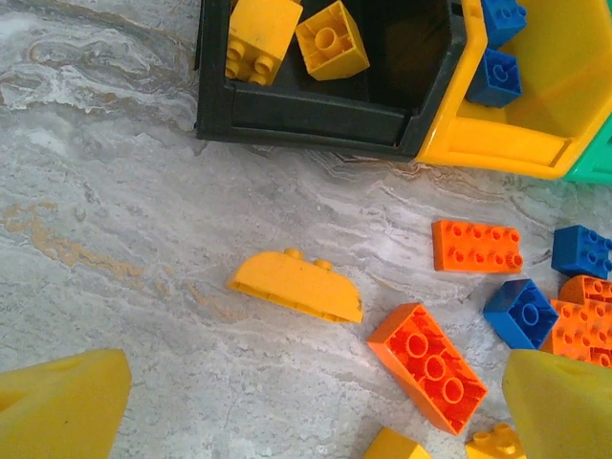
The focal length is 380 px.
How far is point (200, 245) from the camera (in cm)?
19.0
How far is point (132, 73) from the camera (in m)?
0.197
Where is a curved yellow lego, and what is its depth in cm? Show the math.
Location: (279, 277)
Edge pixels: (245, 263), (359, 301)
Size in the image = √((359 - 245)² + (301 - 263)²) = 120 px
Actual size ≈ 5.7 cm
Distance = focal length · actual size / size in the image = 380 · 5.7 / 120 = 18.1 cm
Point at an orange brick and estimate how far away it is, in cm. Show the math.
Location: (472, 248)
Edge pixels: (476, 272), (478, 224)
Size in the image = √((478 - 476)² + (272 - 224)²) = 48 px
Actual size ≈ 3.1 cm
Distance = focal length · actual size / size in the image = 380 · 3.1 / 48 = 24.5 cm
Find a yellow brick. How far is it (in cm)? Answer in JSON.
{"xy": [262, 24], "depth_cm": 19.0}
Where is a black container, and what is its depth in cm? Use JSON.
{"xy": [377, 114], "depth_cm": 19.3}
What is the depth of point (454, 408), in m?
0.198
